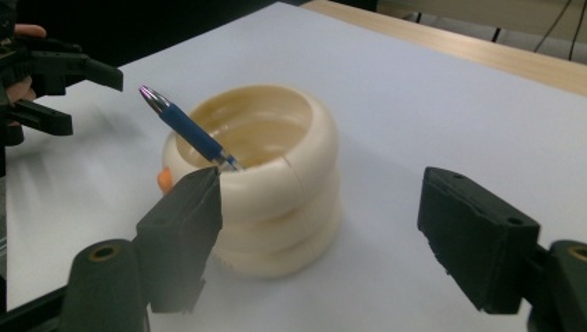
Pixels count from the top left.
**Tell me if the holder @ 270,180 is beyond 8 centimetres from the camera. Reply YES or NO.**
YES

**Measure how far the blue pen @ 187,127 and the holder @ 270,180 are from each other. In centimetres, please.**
About 6.1 centimetres

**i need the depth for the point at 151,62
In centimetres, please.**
About 49.0 centimetres

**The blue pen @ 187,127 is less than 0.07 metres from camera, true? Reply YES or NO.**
NO

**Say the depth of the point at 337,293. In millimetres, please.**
About 192 millimetres

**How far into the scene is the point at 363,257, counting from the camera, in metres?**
About 0.206 metres

